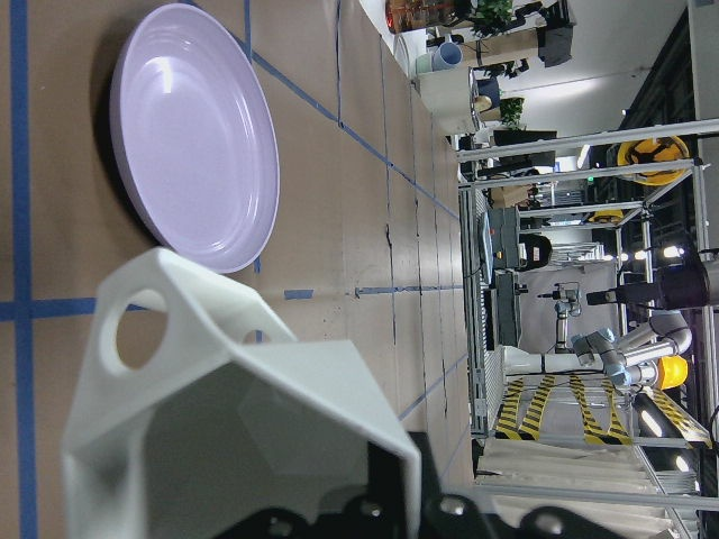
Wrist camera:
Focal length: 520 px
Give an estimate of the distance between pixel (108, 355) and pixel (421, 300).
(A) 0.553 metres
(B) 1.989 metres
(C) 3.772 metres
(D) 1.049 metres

(D) 1.049 metres

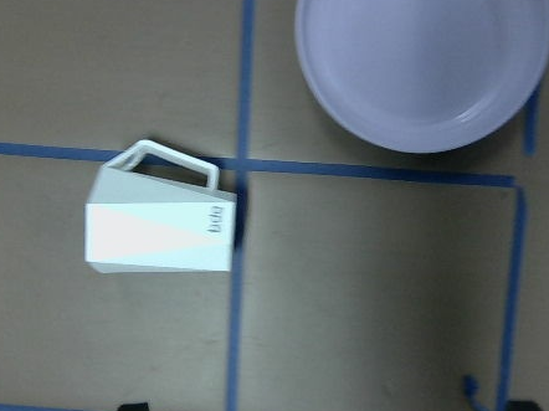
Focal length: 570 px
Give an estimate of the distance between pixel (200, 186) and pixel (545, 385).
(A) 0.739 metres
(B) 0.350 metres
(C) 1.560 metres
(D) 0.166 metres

(B) 0.350 metres

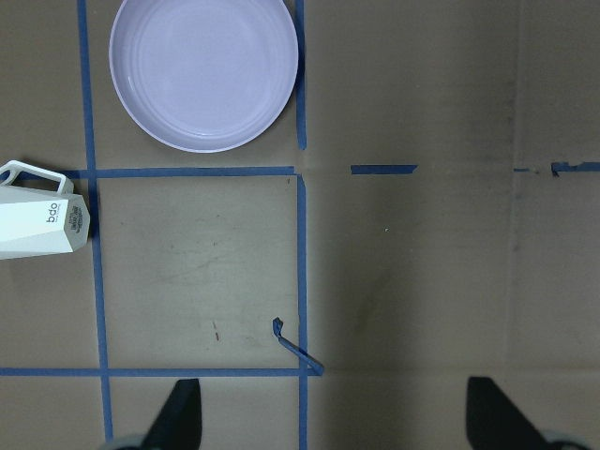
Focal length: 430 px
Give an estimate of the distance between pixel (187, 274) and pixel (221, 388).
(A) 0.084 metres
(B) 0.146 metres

(B) 0.146 metres

